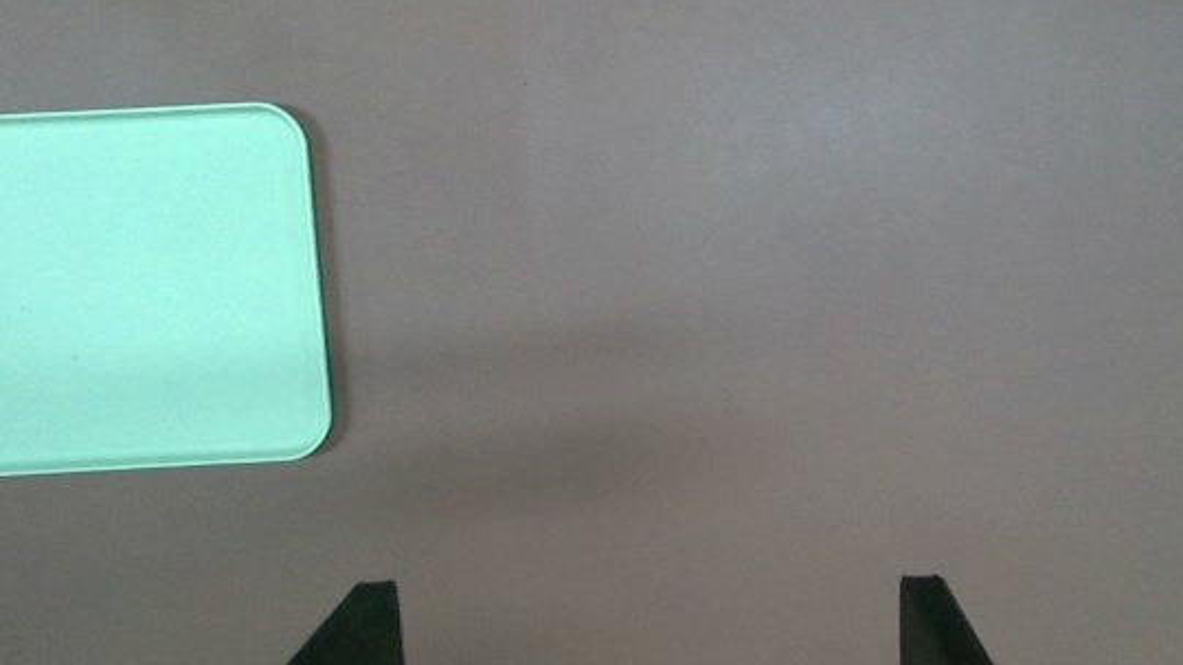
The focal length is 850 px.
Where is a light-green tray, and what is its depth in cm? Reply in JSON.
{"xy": [163, 343], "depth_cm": 63.0}
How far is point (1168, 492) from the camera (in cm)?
65.5
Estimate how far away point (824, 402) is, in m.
0.646
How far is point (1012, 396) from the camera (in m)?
0.647
